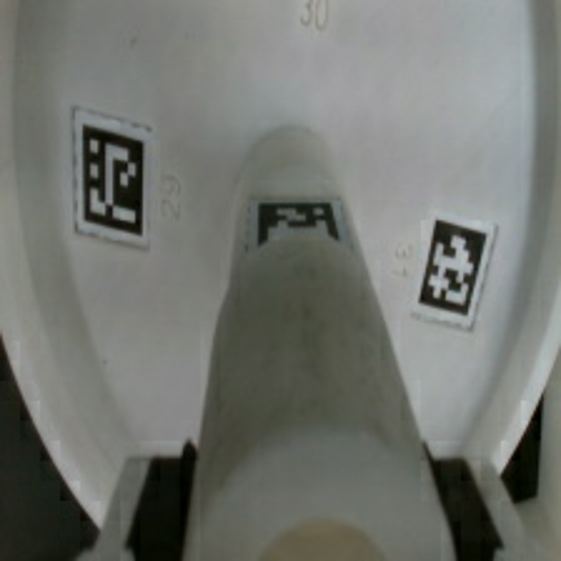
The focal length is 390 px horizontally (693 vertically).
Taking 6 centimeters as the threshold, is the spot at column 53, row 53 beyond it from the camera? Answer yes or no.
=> yes
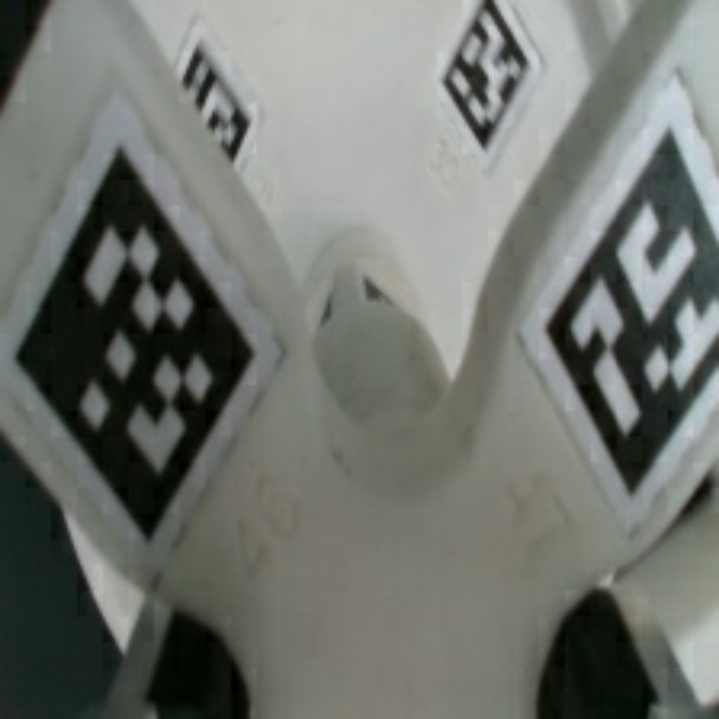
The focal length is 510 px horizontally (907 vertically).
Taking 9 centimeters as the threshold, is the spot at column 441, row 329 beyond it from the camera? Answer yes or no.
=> yes
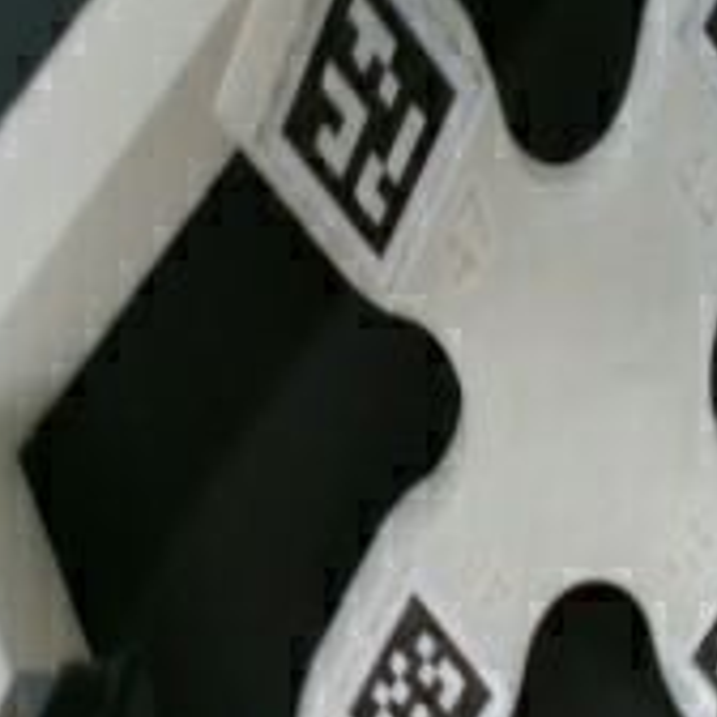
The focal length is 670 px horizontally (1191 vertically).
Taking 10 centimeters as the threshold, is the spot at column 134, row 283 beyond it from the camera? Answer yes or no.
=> yes
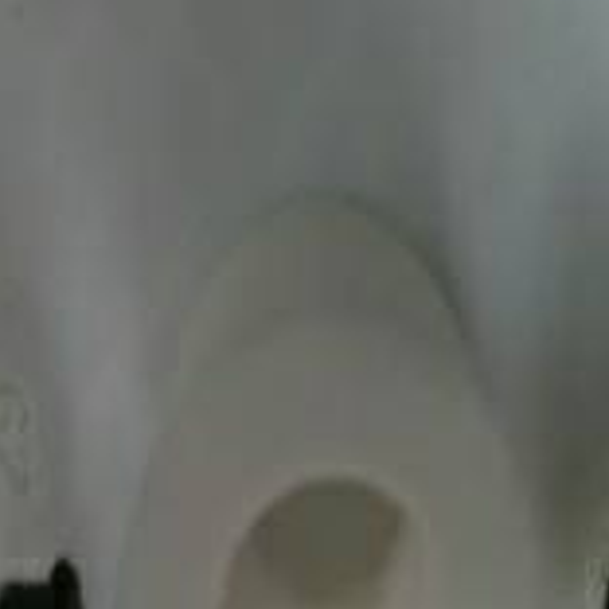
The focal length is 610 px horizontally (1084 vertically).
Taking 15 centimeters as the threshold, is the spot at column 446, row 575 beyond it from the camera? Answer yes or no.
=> no
